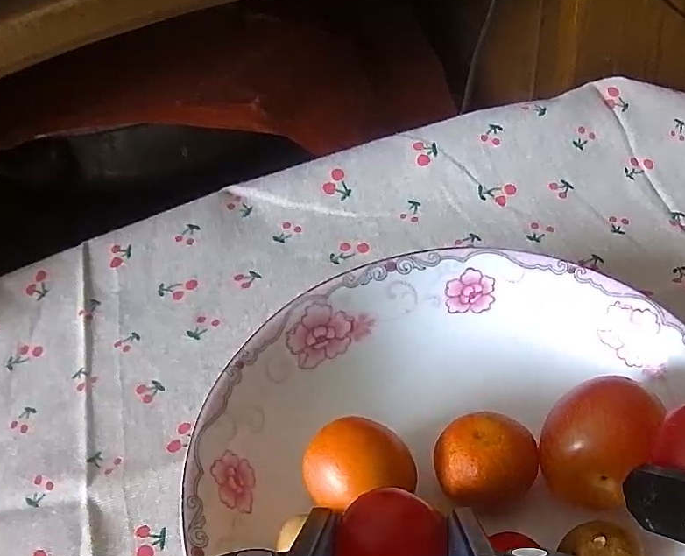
Could you estimate how far the point at (589, 525) is from the camera? No need to be exact.
17 cm

If I'm looking through this camera, how far away is the red tomato located at (391, 545)? No need to be exact.
13 cm

I'd like the distance from the camera to the large orange-red tomato located at (602, 441). No need to be exact.
17 cm

Along the viewing direction, how far away is the white floral plate located at (471, 344)? No need to be exact.
24 cm

Let me know the depth of the cherry-print tablecloth located at (49, 327). No need to be exact.
29 cm

Can you tell if the point at (562, 205) is closer to the camera than the point at (295, 47)? Yes or no?
Yes

